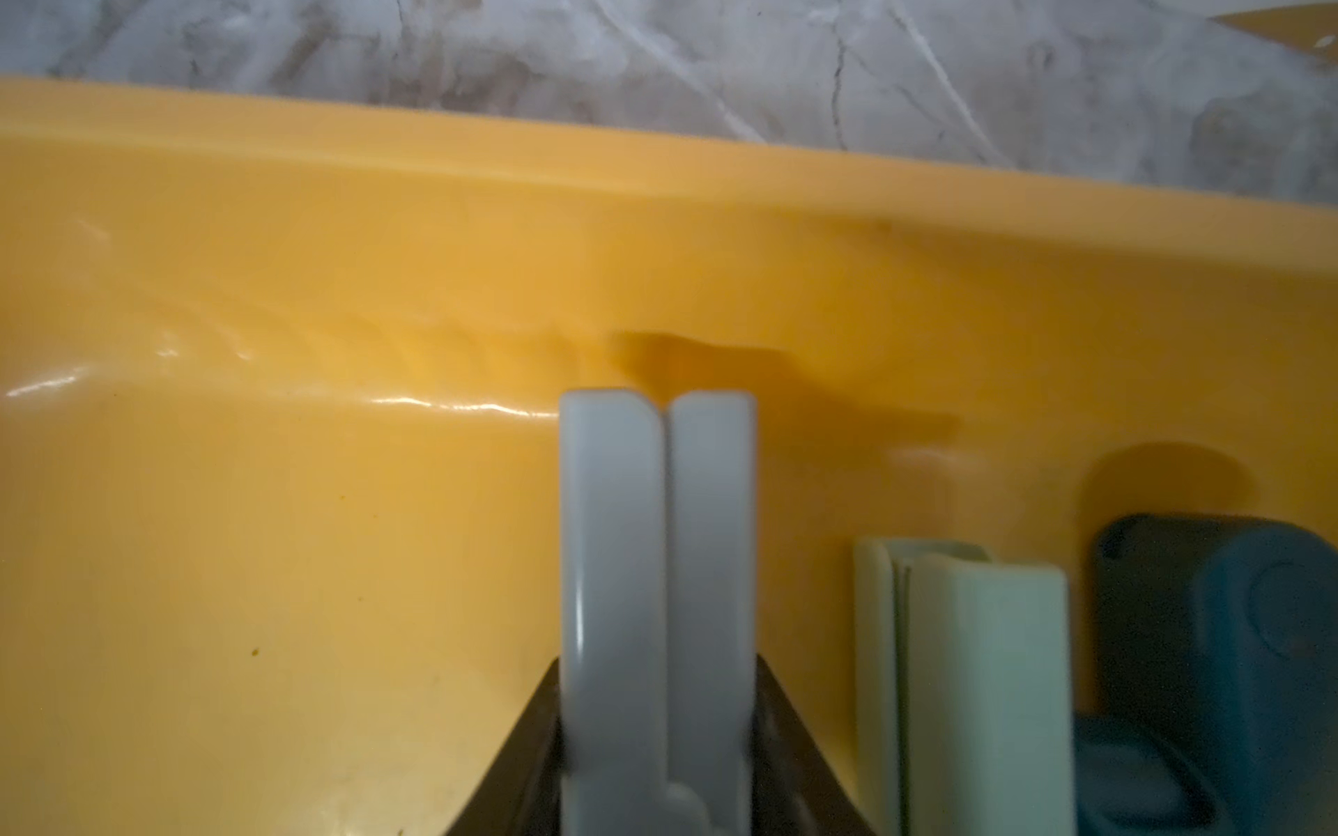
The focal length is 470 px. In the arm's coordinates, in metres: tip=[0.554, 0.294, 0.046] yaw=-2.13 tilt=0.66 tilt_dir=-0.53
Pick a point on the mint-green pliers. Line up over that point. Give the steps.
Mint-green pliers: at (977, 688)
Spot straight below the gripper: (662, 682)
Offset right in the image ≈ 0.053 m
Offset up in the image ≈ 0.005 m
Image right, in the arm's axes = (cos(yaw), sin(yaw)) = (cos(-2.13), sin(-2.13)) = (-0.531, -0.848)
Image up, in the arm's axes = (-sin(yaw), cos(yaw)) = (0.848, -0.531)
Move = offset right × image right + offset up × image up = 0.053 × (-0.531, -0.848) + 0.005 × (0.848, -0.531) = (-0.024, -0.048) m
Target = tip + move = (0.554, 0.294) + (-0.024, -0.048) = (0.530, 0.246) m
Length of the move = √((-0.024)² + (-0.048)²) = 0.054 m
Lined up before moving (within 0.02 m)? 0.054 ≥ 0.02, so no
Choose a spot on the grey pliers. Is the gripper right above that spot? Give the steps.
Grey pliers: at (655, 543)
Spot straight below the gripper: (662, 682)
Offset right in the image ≈ -0.002 m
Offset up in the image ≈ 0.027 m
Image right, in the arm's axes = (cos(yaw), sin(yaw)) = (cos(-2.13), sin(-2.13)) = (-0.531, -0.848)
Image up, in the arm's axes = (-sin(yaw), cos(yaw)) = (0.848, -0.531)
Move = offset right × image right + offset up × image up = -0.002 × (-0.531, -0.848) + 0.027 × (0.848, -0.531) = (0.024, -0.013) m
Target = tip + move = (0.554, 0.294) + (0.024, -0.013) = (0.578, 0.281) m
Length of the move = √(0.024² + (-0.013)²) = 0.027 m
Lined up (within 0.02 m)? 0.027 ≥ 0.02, so no
